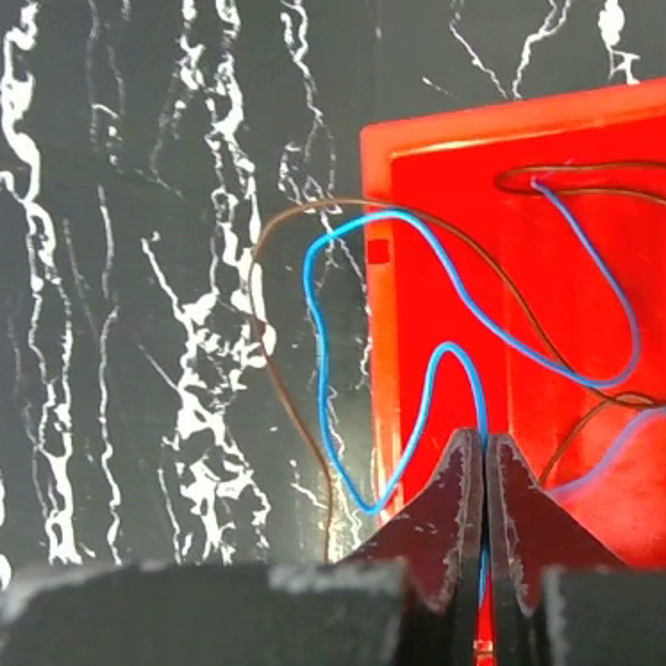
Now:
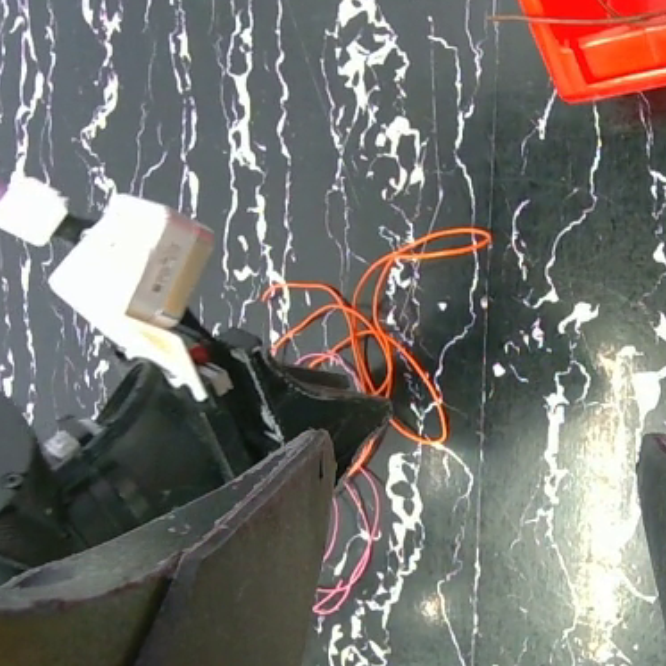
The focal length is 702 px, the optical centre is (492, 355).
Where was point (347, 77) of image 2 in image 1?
[193, 502]
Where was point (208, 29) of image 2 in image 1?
[13, 388]
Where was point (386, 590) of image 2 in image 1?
out of view
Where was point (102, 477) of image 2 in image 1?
moved
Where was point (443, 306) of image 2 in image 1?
out of view
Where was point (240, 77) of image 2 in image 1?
[57, 460]
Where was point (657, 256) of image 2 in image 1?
out of view
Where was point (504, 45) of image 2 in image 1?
hidden
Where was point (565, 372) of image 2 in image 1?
out of view
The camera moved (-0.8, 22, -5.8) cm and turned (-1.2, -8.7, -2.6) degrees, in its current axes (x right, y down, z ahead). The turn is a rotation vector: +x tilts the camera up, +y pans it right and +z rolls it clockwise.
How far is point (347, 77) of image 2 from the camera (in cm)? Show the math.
Same point in image 1: (193, 502)
Lens distortion: small
Corrected for the turn = (193, 502) rotated by (1.2, 8.7, 2.6) degrees = (307, 469)
Parallax in y = 469 − 77 = 392 px
Pixels from centre = 469 − 355 = 114 px
Depth = (focal length × move down − pixels from centre × move ahead) ÷ parallax = (702 × 22 − 114 × (-5.8)) ÷ 392 = (15444 − (-661.2)) ÷ 392 = 16105.2 ÷ 392 = 41.1 cm
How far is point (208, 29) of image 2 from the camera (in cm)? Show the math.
Same point in image 1: (13, 388)
Lens distortion: too large to triangulate
Estimated depth ≈ 46.9 cm
